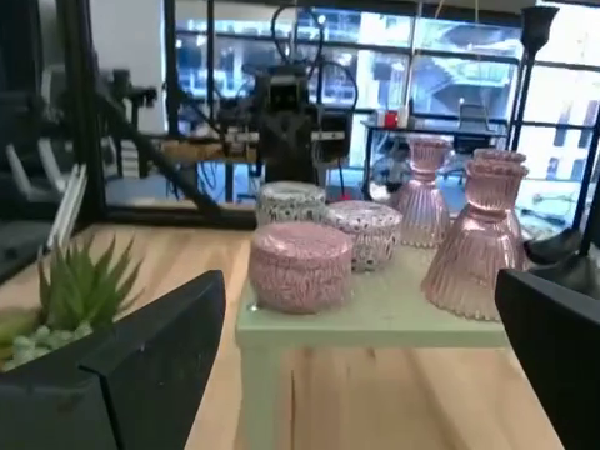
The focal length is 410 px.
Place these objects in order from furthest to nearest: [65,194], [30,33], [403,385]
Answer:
[30,33] > [65,194] > [403,385]

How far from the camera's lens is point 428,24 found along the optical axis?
3364 mm

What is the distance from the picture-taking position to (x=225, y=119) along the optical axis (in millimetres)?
1796

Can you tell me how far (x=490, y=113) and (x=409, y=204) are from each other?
3733 millimetres

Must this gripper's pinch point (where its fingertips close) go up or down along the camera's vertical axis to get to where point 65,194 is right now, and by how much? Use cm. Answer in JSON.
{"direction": "up", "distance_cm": 6.9}

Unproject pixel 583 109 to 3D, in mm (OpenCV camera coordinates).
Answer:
(2643, -1080, 3544)

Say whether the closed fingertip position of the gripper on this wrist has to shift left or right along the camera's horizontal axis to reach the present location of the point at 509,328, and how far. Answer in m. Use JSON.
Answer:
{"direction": "right", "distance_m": 0.033}

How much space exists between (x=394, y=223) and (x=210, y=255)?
1.390 ft

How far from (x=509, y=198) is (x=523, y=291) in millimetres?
183

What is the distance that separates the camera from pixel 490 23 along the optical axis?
334.6cm

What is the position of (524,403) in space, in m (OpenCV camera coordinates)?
(0.210, 0.167, 0.361)

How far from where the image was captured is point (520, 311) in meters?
0.09

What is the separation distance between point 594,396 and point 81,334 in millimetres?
340

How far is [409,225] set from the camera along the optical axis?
0.36 metres

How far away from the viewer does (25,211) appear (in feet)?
2.58

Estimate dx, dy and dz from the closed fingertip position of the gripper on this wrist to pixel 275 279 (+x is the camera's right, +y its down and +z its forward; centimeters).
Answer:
(-3.3, 1.2, 12.0)

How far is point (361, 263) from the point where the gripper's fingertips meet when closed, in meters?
0.19

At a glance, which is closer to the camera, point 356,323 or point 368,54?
point 356,323

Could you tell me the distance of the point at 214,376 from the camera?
1.268 ft

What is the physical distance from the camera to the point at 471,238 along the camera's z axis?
0.824ft

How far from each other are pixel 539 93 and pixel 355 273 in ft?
13.31

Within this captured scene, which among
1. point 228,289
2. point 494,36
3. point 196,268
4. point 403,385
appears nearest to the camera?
point 403,385

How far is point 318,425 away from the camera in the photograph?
13.14 inches

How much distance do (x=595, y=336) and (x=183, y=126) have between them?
2013mm

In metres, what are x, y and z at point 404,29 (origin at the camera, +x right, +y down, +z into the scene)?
(0.894, -1.671, 3.377)

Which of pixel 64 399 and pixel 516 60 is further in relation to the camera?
pixel 516 60
